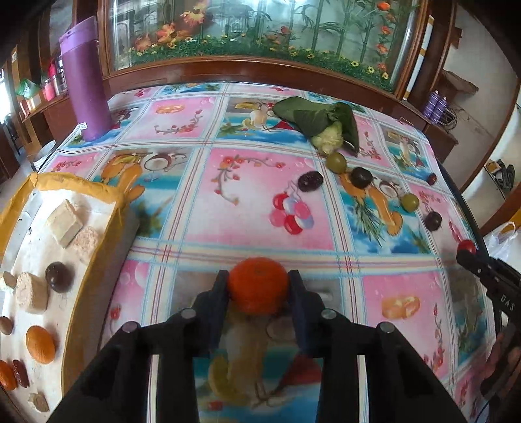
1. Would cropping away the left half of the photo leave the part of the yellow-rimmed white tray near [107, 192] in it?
No
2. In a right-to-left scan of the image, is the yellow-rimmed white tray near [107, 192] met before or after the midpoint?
After
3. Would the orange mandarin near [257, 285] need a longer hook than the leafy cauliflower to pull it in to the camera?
No
